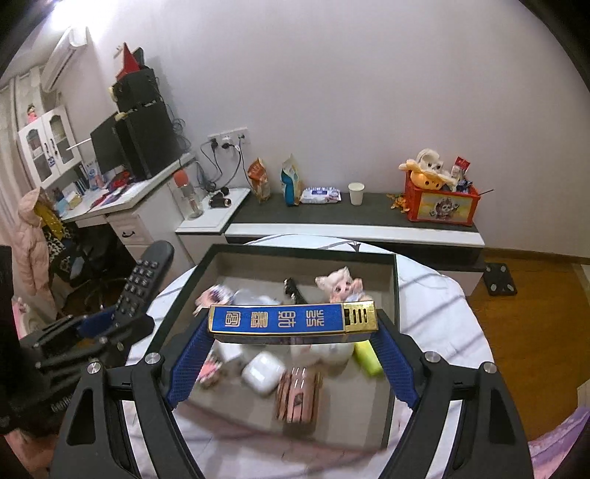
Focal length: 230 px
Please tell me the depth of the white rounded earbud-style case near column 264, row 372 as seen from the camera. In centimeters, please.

22.4

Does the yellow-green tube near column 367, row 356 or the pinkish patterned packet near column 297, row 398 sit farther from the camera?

yellow-green tube

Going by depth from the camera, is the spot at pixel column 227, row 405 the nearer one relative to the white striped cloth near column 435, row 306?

yes

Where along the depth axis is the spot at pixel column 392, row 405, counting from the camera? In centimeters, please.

14.9

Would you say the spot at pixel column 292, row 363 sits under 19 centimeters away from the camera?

no

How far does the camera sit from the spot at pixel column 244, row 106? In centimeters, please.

93.3

